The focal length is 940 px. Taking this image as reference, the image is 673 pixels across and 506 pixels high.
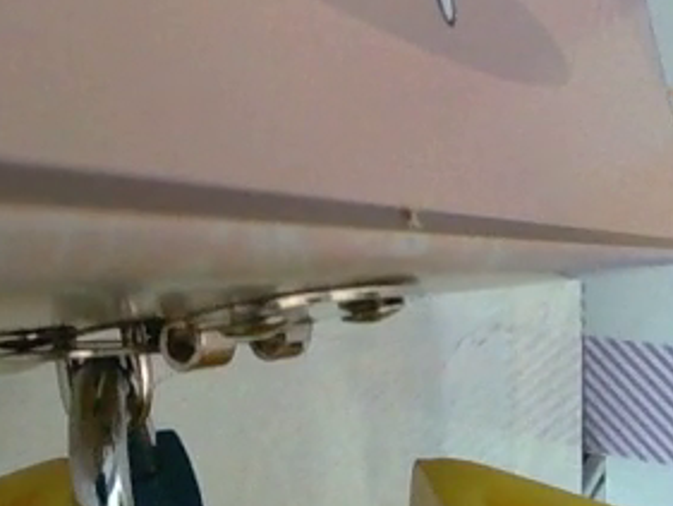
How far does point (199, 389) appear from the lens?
0.262 metres

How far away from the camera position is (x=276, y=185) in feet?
0.196

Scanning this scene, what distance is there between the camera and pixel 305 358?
31.0 cm

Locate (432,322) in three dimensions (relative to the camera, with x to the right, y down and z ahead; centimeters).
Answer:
(3.9, 2.8, 40.4)

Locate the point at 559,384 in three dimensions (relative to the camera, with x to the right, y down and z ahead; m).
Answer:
(0.132, 0.078, 0.590)

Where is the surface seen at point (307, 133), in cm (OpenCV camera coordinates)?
(-0.2, -0.8, 6.4)

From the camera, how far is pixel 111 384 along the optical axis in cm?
7.1

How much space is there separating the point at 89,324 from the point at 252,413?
22.5 cm

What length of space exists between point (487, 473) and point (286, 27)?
46 millimetres

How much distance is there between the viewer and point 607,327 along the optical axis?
69.0 cm

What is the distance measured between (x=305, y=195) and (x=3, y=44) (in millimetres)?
23

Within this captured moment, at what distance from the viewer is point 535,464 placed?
0.554 metres

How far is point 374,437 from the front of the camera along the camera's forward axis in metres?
0.364

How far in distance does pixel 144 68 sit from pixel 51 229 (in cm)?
1.1

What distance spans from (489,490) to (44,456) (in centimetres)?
15.0

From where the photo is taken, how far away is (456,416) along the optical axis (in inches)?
17.27

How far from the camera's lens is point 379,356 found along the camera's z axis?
363 millimetres

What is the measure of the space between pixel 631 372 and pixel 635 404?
0.023 metres
